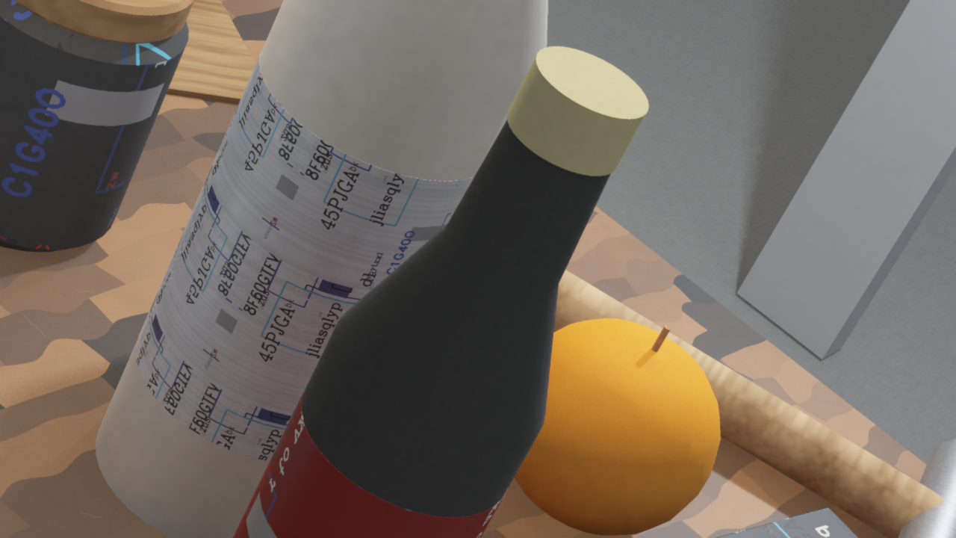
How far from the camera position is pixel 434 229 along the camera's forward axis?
2.167ft

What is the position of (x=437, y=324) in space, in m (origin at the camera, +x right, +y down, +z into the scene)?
(-0.010, 0.014, 0.560)

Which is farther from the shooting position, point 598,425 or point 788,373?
point 788,373

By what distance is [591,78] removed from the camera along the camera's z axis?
1.790 feet

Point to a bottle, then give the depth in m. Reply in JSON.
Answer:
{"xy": [455, 334], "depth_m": 0.559}

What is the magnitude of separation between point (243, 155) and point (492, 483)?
13.8 cm

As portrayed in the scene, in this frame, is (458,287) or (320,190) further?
(320,190)

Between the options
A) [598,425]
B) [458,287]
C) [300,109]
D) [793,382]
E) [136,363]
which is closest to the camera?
[458,287]

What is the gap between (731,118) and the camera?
273.0cm

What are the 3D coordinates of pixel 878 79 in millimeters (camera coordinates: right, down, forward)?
(394, -186, 2221)

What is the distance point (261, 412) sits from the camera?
2.242ft

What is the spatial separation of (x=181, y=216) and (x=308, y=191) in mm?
227

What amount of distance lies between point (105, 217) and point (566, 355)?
6.84 inches

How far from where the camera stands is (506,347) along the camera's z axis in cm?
56.2

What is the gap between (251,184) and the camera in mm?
656

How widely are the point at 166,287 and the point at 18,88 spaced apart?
0.108 metres

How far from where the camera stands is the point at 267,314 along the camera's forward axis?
666 mm

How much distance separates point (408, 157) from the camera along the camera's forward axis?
0.637 m
